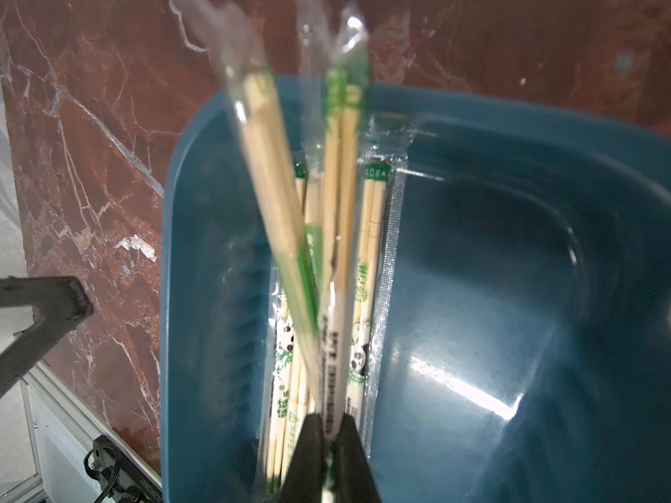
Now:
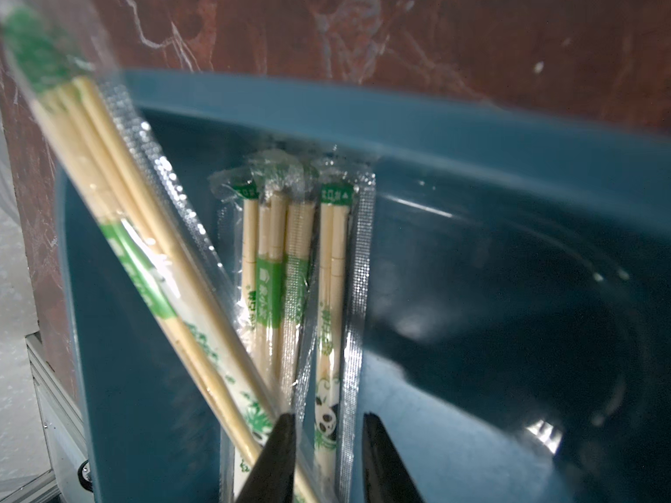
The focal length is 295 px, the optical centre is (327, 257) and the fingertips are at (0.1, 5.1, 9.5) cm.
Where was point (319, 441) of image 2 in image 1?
[351, 376]
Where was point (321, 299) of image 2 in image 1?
[359, 256]
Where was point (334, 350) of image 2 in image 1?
[367, 298]
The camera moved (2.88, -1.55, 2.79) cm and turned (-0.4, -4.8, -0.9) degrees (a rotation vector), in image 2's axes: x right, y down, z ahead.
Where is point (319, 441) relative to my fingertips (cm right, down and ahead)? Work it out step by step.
Same point in image 1: (351, 376)
Lens distortion: small
With the camera's turn undone = (351, 376) rotated by (0.4, 4.8, 0.9) degrees = (374, 375)
Parallax in y = 375 − 441 = -66 px
Pixels from centre = 375 − 257 = 118 px
Depth = (focal length × move down − pixels from centre × move ahead) ÷ parallax = (295 × (-1.55) − 118 × 2.79) ÷ (-66) = (-457.25 − 329.22) ÷ (-66) = -786.47 ÷ (-66) = 11.9 cm
Right of the camera ≈ -0.3 cm
Down from the camera ≈ 6.9 cm
Offset = (right, down, depth) − fingertips = (-0.3, 6.9, 11.9) − (0.1, 5.1, 9.5) = (-0.4, 1.8, 2.4) cm
Between the fingers? no
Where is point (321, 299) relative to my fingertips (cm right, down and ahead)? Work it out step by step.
Same point in image 1: (359, 256)
Lens distortion: small
With the camera's turn undone = (359, 256) rotated by (0.4, 4.8, 0.9) degrees = (384, 255)
Parallax in x = 384 − 321 = 63 px
Pixels from centre = 384 − 327 = 57 px
Depth = (focal length × move right − pixels from centre × move ahead) ÷ parallax = (295 × 2.88 − 57 × 2.79) ÷ 63 = (849.6 − 159.03) ÷ 63 = 690.57 ÷ 63 = 11.0 cm
Right of the camera = (x − centre x) × depth ÷ focal length = (321 − 327) × 11.0 ÷ 295 = -0.2 cm
Down from the camera = (y − centre y) × depth ÷ focal length = (299 − 257) × 11.0 ÷ 295 = 1.6 cm
Offset = (right, down, depth) − fingertips = (-0.2, 1.6, 11.0) − (0.1, 5.1, 9.5) = (-0.3, -3.5, 1.5) cm
Between the fingers? no
